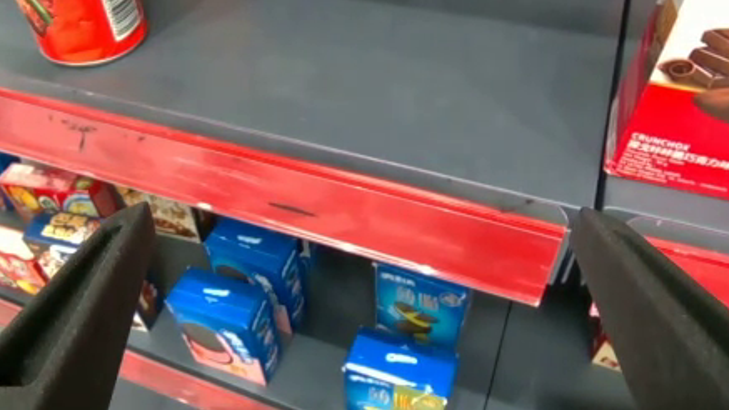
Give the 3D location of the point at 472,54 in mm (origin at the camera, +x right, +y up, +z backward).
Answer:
(61, 85, -320)

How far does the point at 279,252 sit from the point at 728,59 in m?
0.457

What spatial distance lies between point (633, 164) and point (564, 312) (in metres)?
0.475

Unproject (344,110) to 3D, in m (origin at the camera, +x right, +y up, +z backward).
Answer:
(-0.011, 0.049, -0.291)

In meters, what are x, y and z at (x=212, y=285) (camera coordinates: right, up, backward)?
(-0.161, -0.086, -0.564)

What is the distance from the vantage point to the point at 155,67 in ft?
1.062

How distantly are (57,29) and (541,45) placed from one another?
0.273 metres

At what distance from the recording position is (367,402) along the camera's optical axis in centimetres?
53.5

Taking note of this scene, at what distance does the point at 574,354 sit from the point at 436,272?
0.447m

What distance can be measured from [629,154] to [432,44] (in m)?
0.137

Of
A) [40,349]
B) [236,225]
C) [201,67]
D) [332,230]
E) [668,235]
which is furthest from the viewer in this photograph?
[236,225]

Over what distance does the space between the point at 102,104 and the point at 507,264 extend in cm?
23.8

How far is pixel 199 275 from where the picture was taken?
0.573 meters

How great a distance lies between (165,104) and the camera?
0.299 m

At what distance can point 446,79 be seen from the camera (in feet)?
1.002

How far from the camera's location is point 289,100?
11.74 inches

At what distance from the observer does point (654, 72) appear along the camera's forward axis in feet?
0.677

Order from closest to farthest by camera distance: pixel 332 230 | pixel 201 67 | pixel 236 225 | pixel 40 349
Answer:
pixel 40 349 < pixel 332 230 < pixel 201 67 < pixel 236 225

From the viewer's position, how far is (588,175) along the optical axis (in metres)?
0.251

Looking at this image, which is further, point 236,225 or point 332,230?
point 236,225

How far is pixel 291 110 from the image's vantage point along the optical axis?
11.51 inches

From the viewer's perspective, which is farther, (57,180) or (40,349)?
(57,180)

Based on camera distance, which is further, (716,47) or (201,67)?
(201,67)
